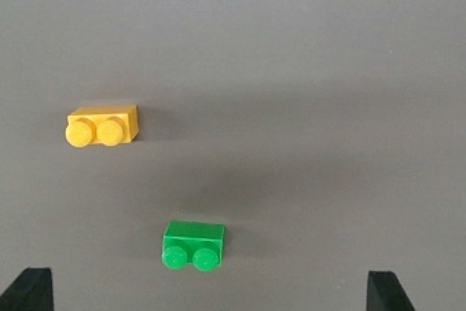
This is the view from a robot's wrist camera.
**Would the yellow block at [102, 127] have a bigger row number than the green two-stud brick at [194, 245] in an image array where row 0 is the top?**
no

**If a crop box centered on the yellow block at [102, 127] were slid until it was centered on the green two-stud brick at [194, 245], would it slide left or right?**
right

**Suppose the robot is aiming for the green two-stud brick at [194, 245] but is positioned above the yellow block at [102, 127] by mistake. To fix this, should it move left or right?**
right

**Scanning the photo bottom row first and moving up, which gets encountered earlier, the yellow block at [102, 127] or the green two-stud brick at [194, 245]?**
the green two-stud brick

